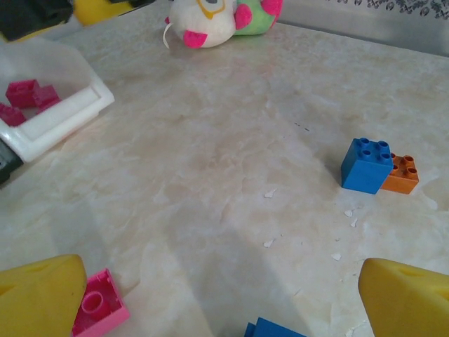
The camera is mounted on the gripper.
Which border of the image, right or left, is farther from the blue lego @ x=367, y=165? left
If the plush toy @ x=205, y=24 and the orange brick @ x=403, y=179 were accidentally swapped, on which side of the orange brick @ x=403, y=179 would the plush toy then be, right or left? right
To crop away whatever lies beyond the blue lego @ x=367, y=165, on the side opposite the plush toy, which edge of the image would you trim, right or left? right
Tap the pink lego @ x=19, y=93 on its side nearest the orange brick @ x=403, y=179. Does it scoot right or left as the camera sees it? left
